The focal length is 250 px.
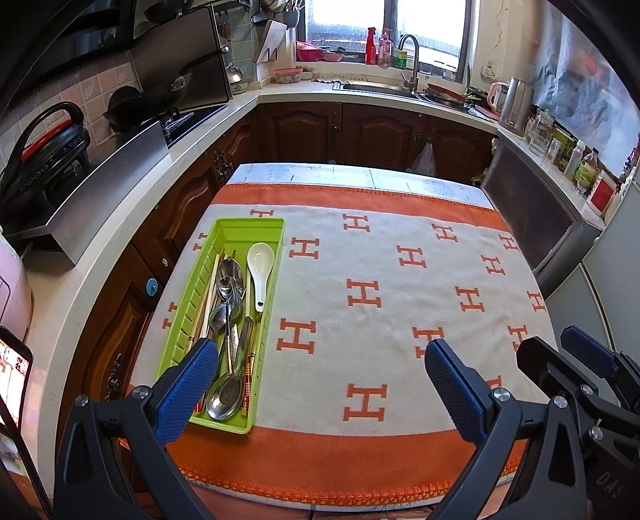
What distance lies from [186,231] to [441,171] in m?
1.089

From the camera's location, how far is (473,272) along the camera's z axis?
366 mm

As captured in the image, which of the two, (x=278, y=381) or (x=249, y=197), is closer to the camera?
(x=278, y=381)

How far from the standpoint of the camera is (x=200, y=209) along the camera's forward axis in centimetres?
59.8

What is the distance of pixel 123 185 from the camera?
333 millimetres

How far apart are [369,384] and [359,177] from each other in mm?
453

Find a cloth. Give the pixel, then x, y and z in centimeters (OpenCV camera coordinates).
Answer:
[400,304], at (11.4, 4.7, 32.9)

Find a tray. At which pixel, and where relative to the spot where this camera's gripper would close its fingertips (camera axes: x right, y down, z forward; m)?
[240, 236], offset (-0.130, -0.092, 0.262)

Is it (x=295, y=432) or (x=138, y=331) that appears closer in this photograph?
(x=295, y=432)

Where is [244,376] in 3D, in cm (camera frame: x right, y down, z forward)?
(-8.5, 11.9, 25.2)

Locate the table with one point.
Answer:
(360, 174)

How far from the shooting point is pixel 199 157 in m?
0.533

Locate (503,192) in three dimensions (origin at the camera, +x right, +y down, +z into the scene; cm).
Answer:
(79.5, -34.1, 80.3)

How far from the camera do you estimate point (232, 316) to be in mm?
302

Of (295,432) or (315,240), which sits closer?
(295,432)

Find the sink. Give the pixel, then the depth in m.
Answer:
(380, 89), 0.973 m

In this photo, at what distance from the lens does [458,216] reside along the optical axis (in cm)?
45.9

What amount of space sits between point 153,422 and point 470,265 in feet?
1.500

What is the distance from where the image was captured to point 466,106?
0.894 metres

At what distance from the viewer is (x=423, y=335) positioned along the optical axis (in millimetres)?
299

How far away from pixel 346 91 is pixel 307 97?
0.173 meters
